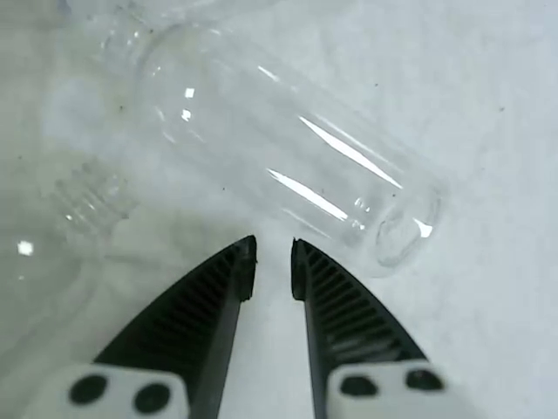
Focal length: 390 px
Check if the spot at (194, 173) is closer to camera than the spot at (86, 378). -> no
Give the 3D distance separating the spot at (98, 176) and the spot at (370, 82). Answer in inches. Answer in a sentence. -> Measured in 3D, the distance from the spot at (98, 176) to the spot at (370, 82) is 4.4 inches.
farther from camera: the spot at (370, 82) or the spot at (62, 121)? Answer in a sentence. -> Between the spot at (62, 121) and the spot at (370, 82), the one that lies farther from the camera is the spot at (370, 82).
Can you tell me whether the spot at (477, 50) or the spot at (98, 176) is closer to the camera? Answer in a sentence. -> Of the spot at (477, 50) and the spot at (98, 176), the one in front from the camera's view is the spot at (98, 176).
